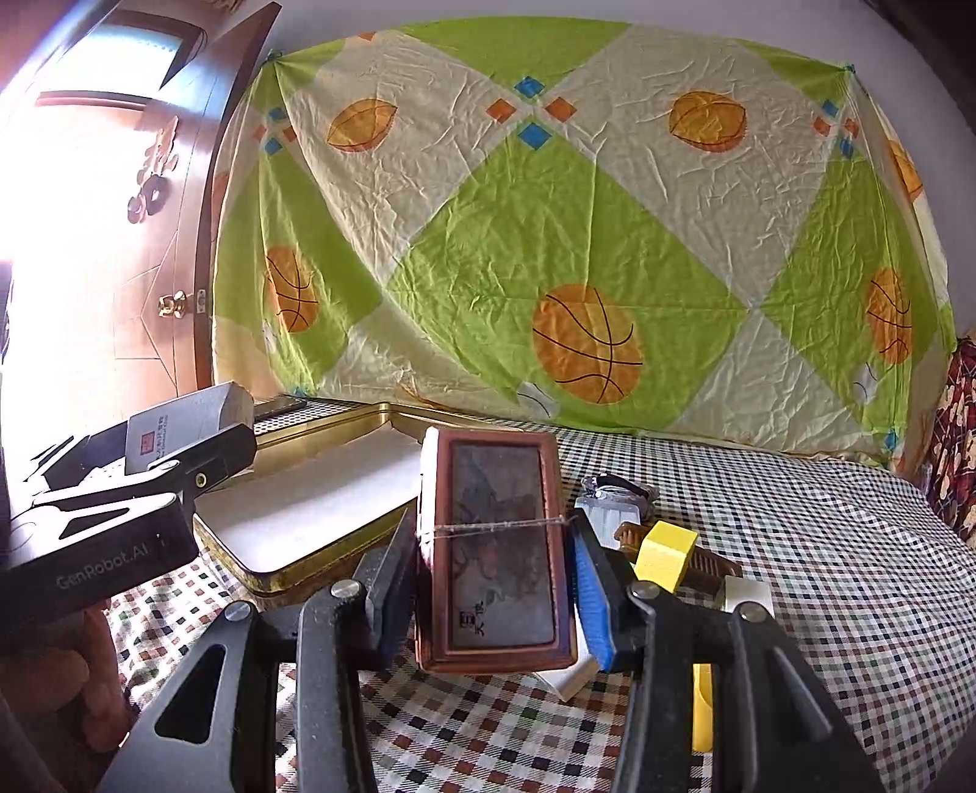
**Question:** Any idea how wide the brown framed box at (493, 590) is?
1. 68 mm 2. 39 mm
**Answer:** 2

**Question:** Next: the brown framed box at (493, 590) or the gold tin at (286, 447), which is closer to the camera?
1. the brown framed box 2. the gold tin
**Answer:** 1

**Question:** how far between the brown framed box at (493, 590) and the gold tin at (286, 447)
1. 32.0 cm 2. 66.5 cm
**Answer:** 1

